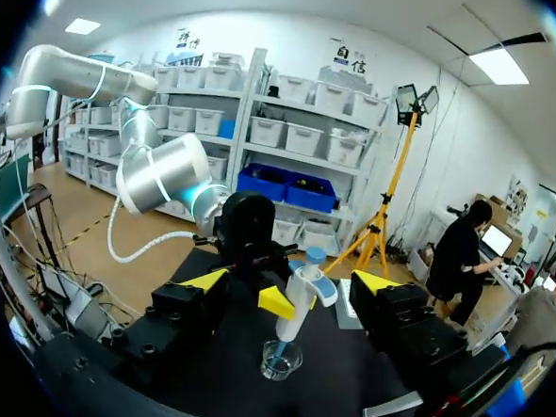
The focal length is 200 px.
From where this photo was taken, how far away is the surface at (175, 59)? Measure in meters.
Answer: 1.748 meters
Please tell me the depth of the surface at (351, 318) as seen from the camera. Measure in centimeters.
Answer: 38.5 centimeters
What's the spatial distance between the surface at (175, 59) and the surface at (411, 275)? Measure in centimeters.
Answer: 395.3 centimeters
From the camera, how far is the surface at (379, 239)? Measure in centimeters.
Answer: 156.5 centimeters
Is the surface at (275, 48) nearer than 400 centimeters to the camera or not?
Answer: Yep
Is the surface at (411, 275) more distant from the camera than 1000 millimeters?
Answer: Yep
